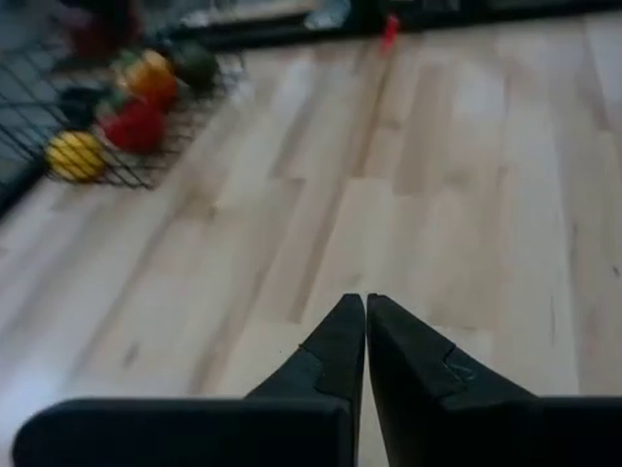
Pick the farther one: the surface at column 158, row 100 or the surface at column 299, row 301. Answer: the surface at column 158, row 100
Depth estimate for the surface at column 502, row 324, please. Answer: 26 cm
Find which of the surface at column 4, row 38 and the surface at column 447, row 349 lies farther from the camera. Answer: the surface at column 4, row 38
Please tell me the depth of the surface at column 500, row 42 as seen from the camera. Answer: 49 cm
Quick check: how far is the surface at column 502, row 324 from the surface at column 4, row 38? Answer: 520 cm
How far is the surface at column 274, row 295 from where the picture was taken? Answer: 33 cm
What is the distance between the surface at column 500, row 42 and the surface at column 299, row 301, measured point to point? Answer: 40 cm
